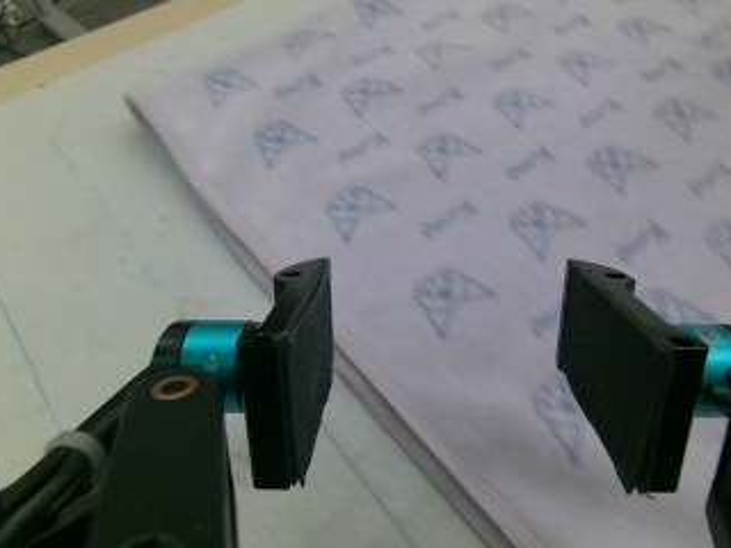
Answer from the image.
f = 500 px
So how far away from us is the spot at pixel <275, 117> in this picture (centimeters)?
26.6 cm
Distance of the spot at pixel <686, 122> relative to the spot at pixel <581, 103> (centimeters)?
5.2 cm
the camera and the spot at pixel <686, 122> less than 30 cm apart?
yes
